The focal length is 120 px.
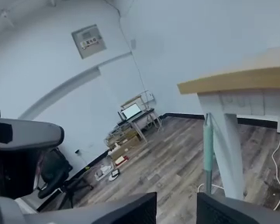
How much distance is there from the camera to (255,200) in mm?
298

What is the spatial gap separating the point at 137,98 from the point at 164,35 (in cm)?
102.0

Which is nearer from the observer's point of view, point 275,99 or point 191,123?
point 275,99

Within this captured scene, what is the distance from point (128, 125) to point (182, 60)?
1292mm

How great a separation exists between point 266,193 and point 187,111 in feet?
4.709

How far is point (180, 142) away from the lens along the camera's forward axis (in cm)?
123.9

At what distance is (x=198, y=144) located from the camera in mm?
1029

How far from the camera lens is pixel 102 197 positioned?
112.1 centimetres

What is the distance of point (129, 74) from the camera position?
2269mm

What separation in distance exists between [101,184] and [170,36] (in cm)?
201.6

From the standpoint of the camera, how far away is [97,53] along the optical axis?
204.4cm

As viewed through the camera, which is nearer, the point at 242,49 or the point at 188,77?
the point at 242,49

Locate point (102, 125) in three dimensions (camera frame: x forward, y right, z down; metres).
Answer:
(2.182, -0.671, 0.220)

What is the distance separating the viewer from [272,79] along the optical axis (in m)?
0.071

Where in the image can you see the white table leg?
(230, 150)

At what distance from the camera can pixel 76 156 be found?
2040mm

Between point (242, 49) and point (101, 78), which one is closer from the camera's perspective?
point (242, 49)

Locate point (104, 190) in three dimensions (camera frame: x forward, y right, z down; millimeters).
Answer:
(1232, -476, 877)

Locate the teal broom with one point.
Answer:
(207, 149)
